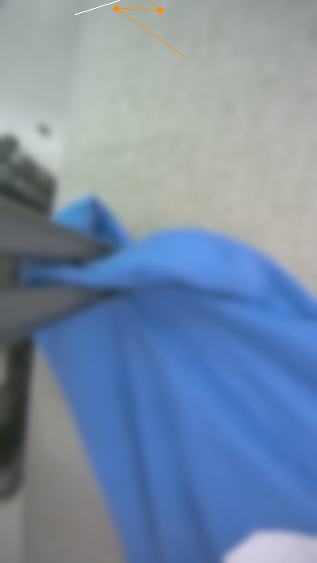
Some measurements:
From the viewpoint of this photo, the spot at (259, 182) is 9.3 cm away.
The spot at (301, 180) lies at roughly 9.1 cm from the camera.
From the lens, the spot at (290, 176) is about 9.1 cm away.
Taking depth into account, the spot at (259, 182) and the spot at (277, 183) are 0.7 cm apart.
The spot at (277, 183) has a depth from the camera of 9.2 cm.
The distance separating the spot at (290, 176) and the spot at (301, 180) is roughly 0.5 cm.
